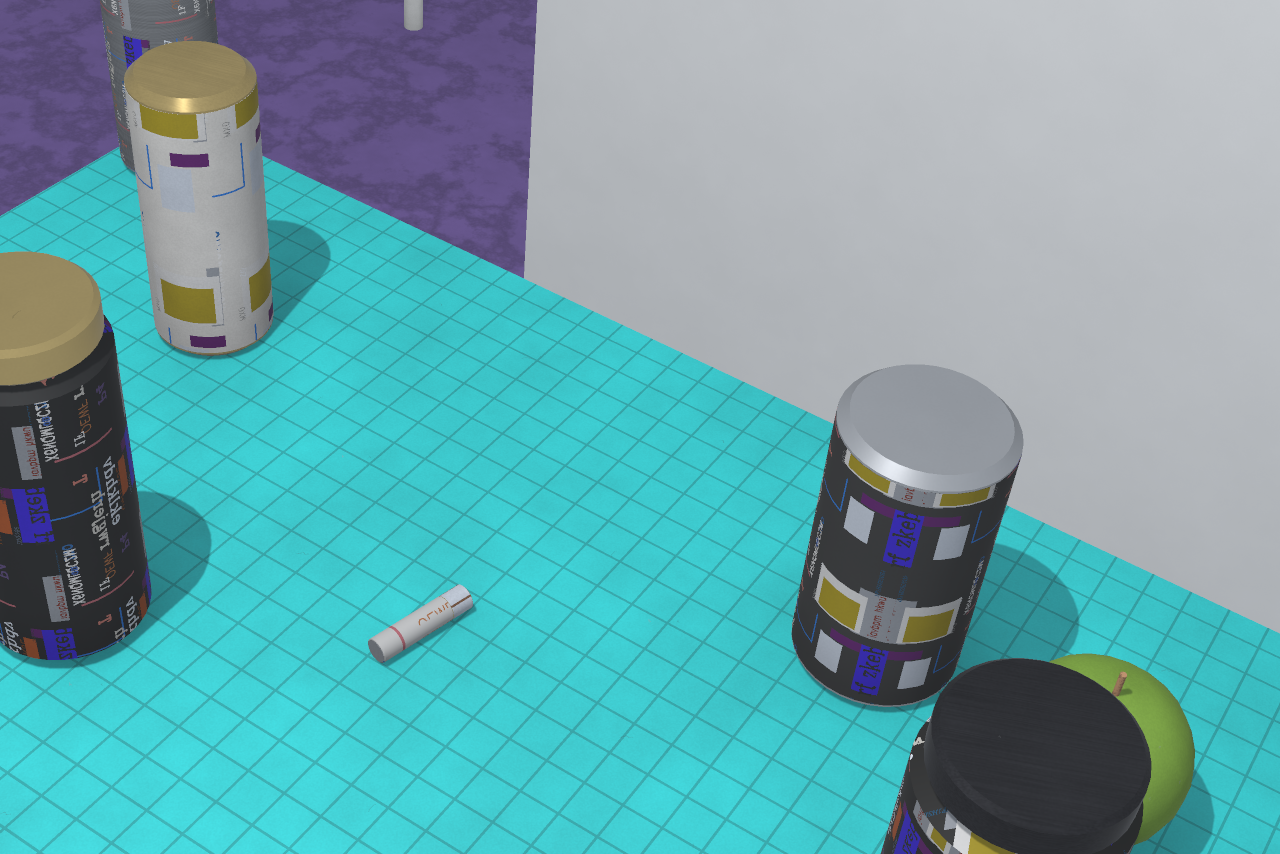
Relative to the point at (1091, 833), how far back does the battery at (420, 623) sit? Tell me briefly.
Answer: Depth difference is 21.3 centimeters.
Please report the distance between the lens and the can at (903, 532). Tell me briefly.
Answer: Somewhere near 61.6 centimeters.
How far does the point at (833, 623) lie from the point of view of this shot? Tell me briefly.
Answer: It's 66.0 centimeters away.
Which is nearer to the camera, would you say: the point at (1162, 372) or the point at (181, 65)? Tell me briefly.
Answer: The point at (181, 65), by the look of it.
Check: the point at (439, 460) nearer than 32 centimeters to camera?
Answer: Nope
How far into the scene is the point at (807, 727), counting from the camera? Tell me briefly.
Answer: 67.2 centimeters.
